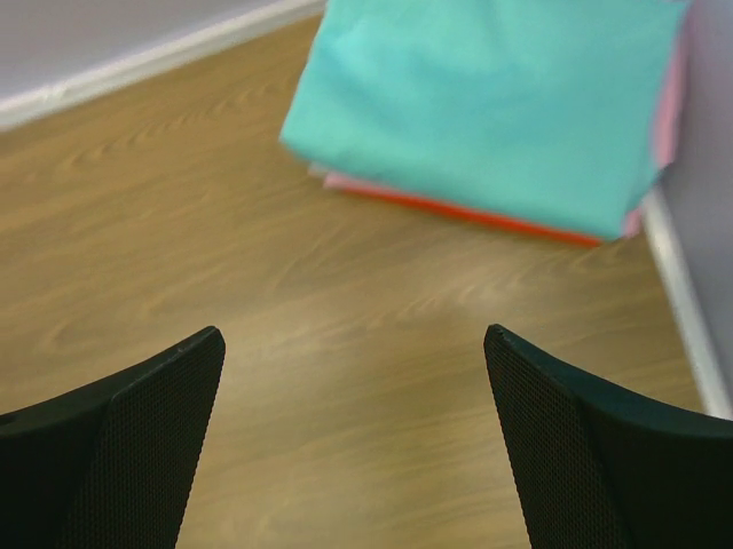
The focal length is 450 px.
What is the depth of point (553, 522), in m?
0.095
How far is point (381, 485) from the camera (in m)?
0.373
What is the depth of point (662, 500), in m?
0.060
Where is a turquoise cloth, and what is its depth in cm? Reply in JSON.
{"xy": [510, 108], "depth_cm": 30.5}
